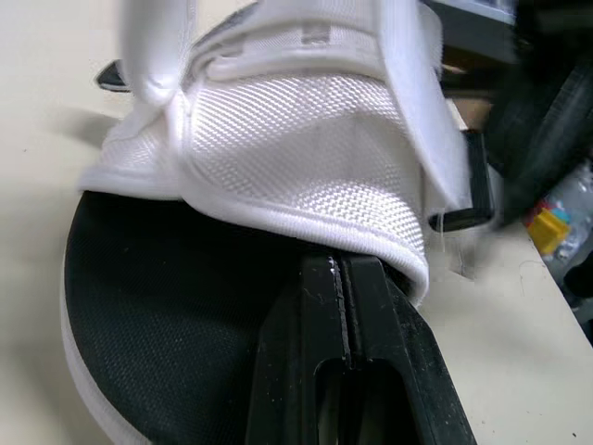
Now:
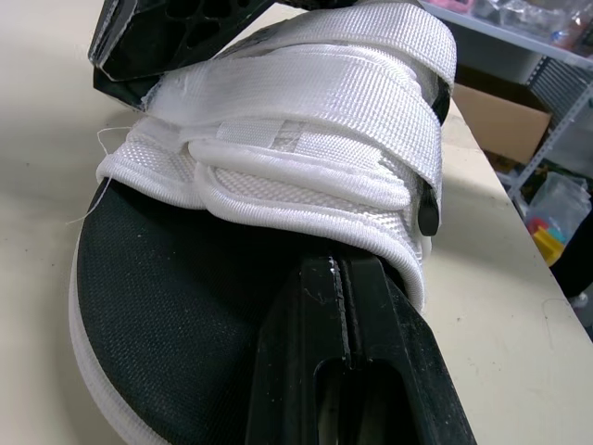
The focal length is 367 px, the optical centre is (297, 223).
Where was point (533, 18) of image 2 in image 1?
out of view
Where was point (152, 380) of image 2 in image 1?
on the gripper
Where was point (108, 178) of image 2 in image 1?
moved
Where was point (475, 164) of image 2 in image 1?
hidden
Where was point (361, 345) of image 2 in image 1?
on the gripper
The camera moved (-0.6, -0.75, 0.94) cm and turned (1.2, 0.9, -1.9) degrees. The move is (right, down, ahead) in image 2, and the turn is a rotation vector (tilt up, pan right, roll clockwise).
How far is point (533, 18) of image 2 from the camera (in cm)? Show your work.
In image 1: out of view, so can't triangulate
Estimated depth: about 100.3 cm
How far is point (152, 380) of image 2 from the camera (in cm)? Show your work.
In image 1: it moves with the camera, so can't triangulate
Estimated depth: about 7.5 cm
